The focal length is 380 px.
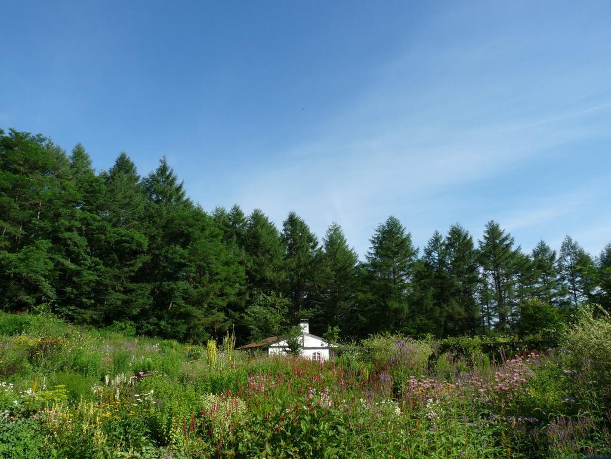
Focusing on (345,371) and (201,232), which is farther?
(201,232)

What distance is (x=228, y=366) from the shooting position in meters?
8.83

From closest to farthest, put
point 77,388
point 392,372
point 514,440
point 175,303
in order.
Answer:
point 514,440 → point 77,388 → point 392,372 → point 175,303

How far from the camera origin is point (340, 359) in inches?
390

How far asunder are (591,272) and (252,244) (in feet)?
94.2

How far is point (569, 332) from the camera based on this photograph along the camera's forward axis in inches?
236

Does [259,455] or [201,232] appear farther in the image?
[201,232]

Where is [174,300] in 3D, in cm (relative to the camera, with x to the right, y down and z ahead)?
(-889, 484, 2581)

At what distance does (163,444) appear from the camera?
174 inches

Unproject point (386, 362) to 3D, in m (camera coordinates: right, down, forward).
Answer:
(1.92, 3.15, 9.02)

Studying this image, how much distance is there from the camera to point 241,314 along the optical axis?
2923 cm

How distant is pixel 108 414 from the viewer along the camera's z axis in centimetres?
465

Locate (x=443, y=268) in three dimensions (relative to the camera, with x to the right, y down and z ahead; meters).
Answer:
(12.12, 3.38, 33.34)

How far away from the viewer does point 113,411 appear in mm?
5012

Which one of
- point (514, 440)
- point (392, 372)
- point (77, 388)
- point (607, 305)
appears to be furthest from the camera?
point (607, 305)

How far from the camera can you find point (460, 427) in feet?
13.4

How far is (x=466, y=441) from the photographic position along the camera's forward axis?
3785 mm

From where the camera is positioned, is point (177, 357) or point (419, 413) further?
point (177, 357)

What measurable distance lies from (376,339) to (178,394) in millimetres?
8152

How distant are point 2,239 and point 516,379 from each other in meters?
25.7

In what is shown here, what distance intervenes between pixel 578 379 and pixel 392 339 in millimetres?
6847

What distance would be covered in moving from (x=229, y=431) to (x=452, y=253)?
32.4m

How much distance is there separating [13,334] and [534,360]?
50.0 ft
